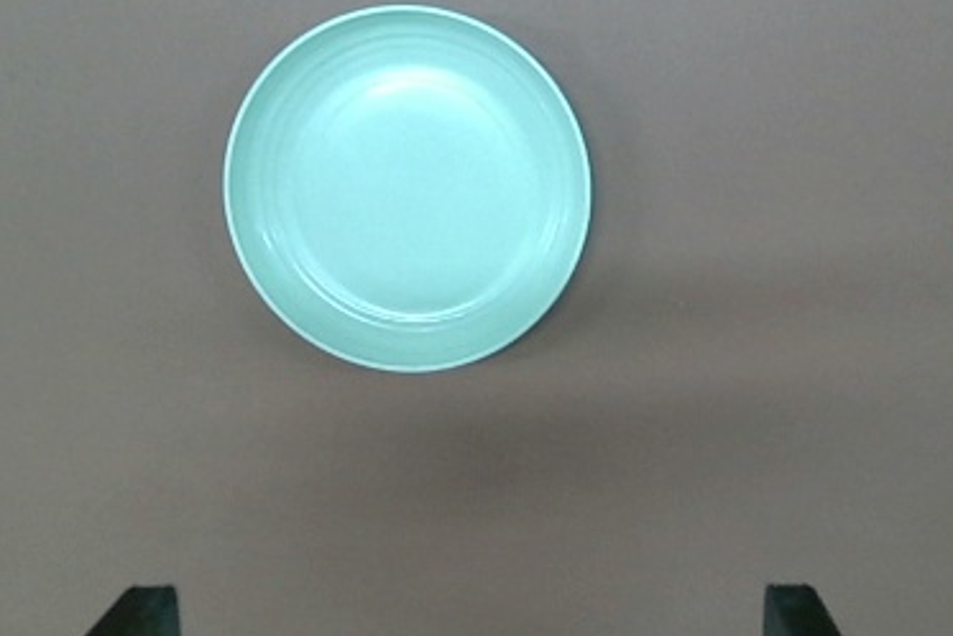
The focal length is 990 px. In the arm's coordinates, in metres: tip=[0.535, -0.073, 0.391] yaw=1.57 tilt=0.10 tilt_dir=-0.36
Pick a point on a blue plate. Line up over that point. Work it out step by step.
Blue plate: at (407, 169)
Spot straight below the gripper: (544, 214)
Error right in the image ≈ -0.075 m
Error up in the image ≈ 0.025 m
Image right, in the arm's axes = (cos(yaw), sin(yaw)) = (cos(1.57), sin(1.57)) = (0.001, 1.000)
Image up, in the arm's axes = (-sin(yaw), cos(yaw)) = (-1.000, 0.001)
Move = error right * image right + error up * image up = -0.075 * (0.001, 1.000) + 0.025 * (-1.000, 0.001) = (-0.025, -0.075) m
Target = tip + move = (0.535, -0.073) + (-0.025, -0.075) = (0.510, -0.148) m
Length of the move = sqrt((-0.025)^2 + (-0.075)^2) = 0.079 m
Lined up already (within 0.02 m)? 0.079 >= 0.02, so no
